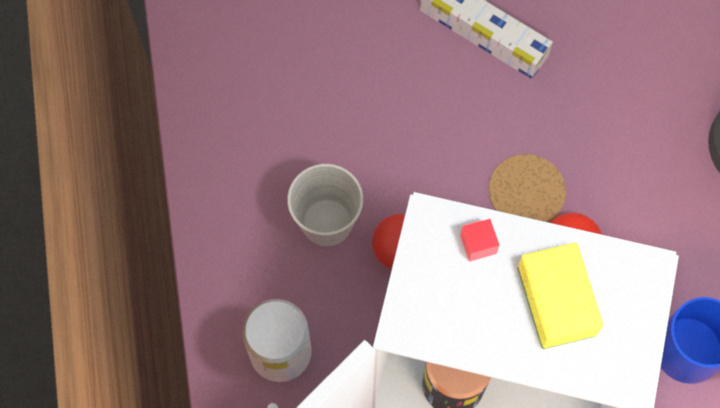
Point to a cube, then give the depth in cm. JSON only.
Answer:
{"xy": [480, 240], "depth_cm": 121.1}

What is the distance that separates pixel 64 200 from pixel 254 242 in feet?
1.08

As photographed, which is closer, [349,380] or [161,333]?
[349,380]

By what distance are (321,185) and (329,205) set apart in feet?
0.13

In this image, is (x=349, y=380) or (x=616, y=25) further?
(x=616, y=25)

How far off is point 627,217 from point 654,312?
0.37 metres

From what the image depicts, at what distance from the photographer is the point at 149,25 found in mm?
1664

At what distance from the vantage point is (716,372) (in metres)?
1.48

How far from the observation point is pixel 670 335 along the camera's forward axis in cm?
143.7

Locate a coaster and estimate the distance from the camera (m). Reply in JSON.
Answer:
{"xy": [527, 188], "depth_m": 1.582}

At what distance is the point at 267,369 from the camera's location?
143.9 centimetres

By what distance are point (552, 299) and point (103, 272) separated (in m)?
0.56

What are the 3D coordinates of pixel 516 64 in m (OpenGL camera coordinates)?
(0.203, 0.181, -1.628)

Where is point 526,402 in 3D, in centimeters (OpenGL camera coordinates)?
(19.7, -23.5, -148.9)

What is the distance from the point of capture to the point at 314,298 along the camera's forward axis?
153.8 centimetres

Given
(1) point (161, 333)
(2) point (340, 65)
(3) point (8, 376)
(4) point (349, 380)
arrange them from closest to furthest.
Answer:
1. (4) point (349, 380)
2. (2) point (340, 65)
3. (1) point (161, 333)
4. (3) point (8, 376)

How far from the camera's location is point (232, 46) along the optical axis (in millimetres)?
1654

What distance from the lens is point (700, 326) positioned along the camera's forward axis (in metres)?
1.52

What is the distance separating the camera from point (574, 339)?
119.2 cm
